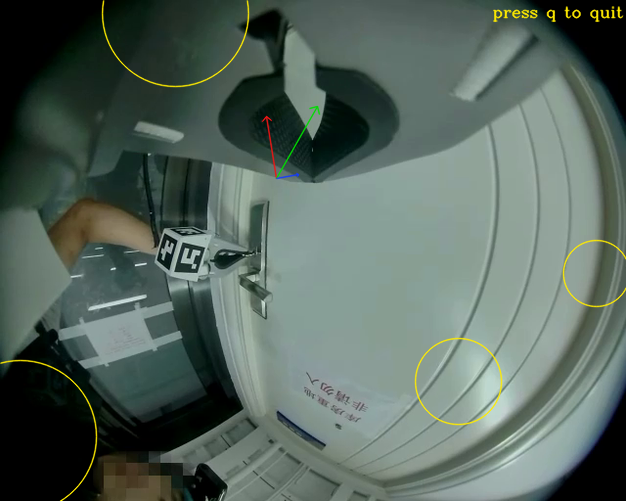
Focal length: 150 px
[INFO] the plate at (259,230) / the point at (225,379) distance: 107.2 centimetres
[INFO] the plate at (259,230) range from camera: 37.0 centimetres
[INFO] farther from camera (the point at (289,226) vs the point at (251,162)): the point at (289,226)
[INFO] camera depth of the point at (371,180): 21.3 centimetres
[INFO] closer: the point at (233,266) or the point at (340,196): the point at (340,196)
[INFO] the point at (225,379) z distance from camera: 72.7 centimetres
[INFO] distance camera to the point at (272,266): 36.5 centimetres
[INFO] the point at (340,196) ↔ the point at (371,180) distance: 5.8 centimetres
